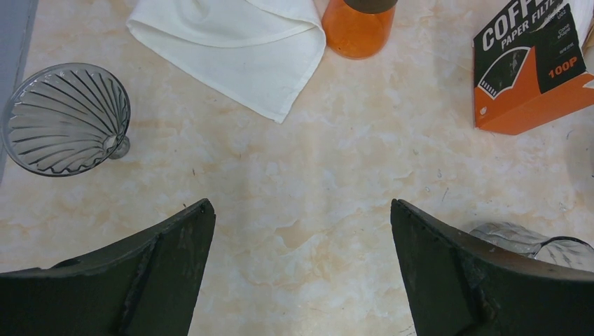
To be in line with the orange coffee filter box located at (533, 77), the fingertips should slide 23 centimetres right.
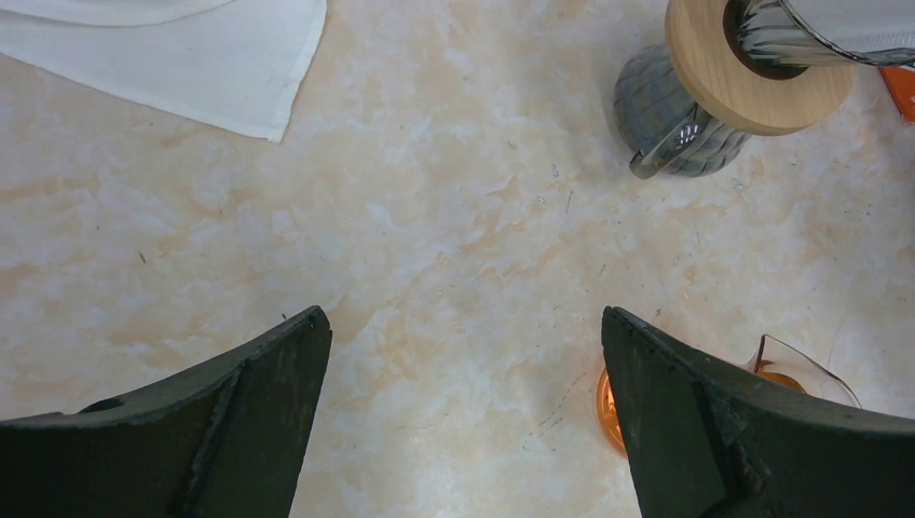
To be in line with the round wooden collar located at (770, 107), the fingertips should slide 17 centimetres right.
